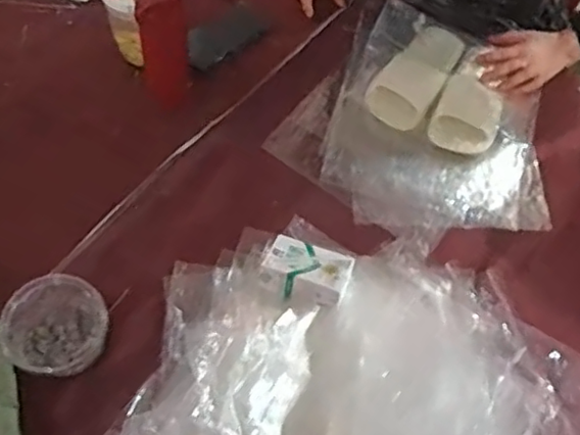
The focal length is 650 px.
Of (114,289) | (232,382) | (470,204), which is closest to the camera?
(232,382)

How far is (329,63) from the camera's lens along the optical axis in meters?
1.025

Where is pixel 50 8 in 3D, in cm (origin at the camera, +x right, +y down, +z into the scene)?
(-37.4, -32.7, 104.2)

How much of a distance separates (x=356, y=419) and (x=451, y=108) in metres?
0.485

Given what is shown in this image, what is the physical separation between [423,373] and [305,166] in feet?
1.152

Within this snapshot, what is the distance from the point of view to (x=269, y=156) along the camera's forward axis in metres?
0.932

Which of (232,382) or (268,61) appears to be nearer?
(232,382)

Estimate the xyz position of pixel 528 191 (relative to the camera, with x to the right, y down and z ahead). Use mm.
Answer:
(348, -38, 938)

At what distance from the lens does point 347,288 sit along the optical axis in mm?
813

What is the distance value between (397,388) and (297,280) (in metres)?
0.175

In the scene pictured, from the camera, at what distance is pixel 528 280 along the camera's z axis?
0.880 meters

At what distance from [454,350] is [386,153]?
0.329m

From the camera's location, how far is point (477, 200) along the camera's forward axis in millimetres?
930

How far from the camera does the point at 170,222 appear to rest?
88.3cm

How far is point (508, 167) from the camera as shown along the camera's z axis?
0.949 metres

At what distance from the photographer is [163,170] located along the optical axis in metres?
0.910

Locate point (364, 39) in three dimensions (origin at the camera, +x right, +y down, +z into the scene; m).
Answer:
(0.120, -0.289, 1.054)

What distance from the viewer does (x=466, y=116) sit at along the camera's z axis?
96.1cm

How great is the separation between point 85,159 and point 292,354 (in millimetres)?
398

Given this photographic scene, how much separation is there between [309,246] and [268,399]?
195 mm

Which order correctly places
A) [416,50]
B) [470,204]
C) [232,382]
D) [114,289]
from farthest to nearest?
[416,50] > [470,204] > [114,289] > [232,382]

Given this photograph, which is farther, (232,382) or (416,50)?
(416,50)

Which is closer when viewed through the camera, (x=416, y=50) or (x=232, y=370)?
(x=232, y=370)
